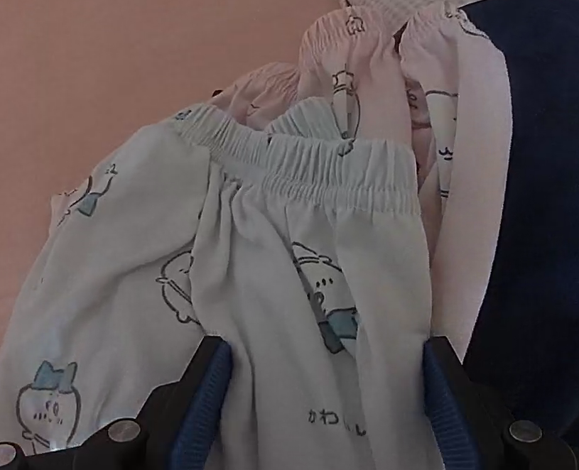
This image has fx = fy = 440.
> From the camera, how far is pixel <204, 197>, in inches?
Around 5.9 inches.
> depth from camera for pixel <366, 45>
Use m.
The depth is 0.154 metres.
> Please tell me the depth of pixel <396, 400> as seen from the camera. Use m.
It's 0.100 metres away.
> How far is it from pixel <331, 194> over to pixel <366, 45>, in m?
It's about 0.066 metres.
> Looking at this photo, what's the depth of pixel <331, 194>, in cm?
13.0 centimetres from the camera.
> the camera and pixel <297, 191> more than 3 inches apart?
Yes.
